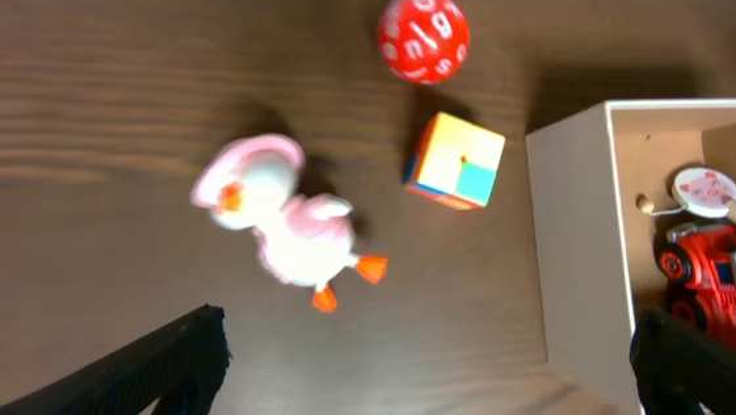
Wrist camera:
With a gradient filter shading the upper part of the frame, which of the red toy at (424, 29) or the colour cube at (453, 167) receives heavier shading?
the red toy
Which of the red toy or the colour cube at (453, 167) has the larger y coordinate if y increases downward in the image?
the colour cube
